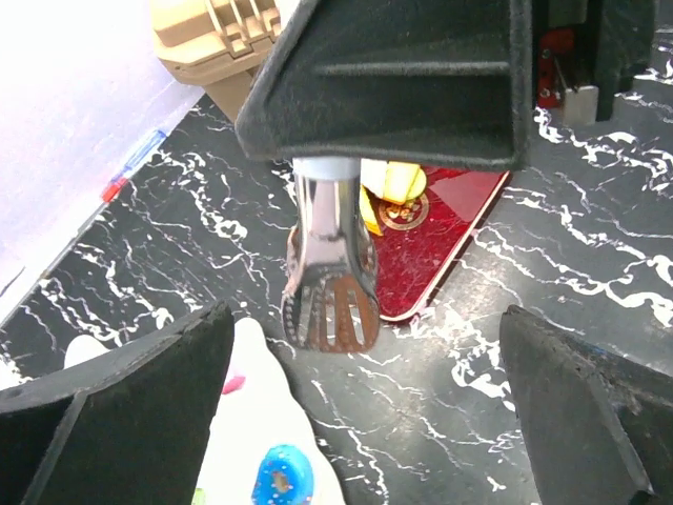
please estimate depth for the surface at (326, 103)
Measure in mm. 117
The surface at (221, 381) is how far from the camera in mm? 137
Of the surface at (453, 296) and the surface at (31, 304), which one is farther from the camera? surface at (31, 304)
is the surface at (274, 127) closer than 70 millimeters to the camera no
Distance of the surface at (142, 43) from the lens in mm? 588
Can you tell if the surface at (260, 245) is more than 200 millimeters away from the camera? yes
